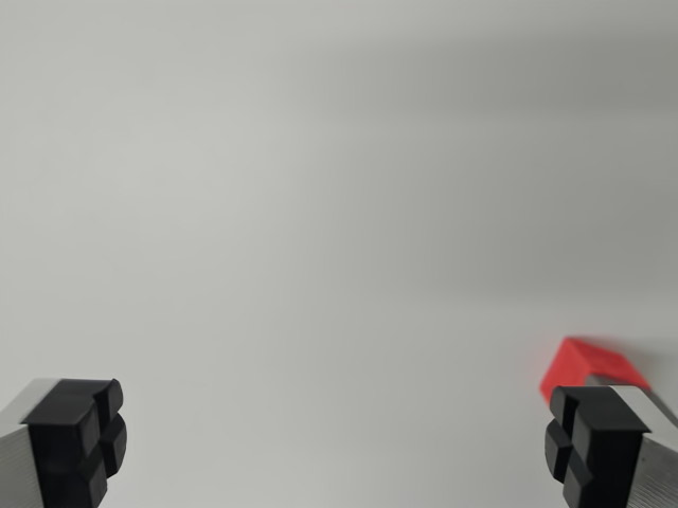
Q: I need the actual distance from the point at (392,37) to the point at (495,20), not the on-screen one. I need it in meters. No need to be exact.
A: 0.07 meters.
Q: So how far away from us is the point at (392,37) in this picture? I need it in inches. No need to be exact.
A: 16 inches.
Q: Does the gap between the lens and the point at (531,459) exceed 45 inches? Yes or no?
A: No.
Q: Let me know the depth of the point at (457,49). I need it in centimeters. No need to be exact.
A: 40 centimeters.
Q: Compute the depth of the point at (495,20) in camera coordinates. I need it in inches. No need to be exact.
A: 15 inches.
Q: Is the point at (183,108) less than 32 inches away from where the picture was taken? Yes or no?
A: Yes.
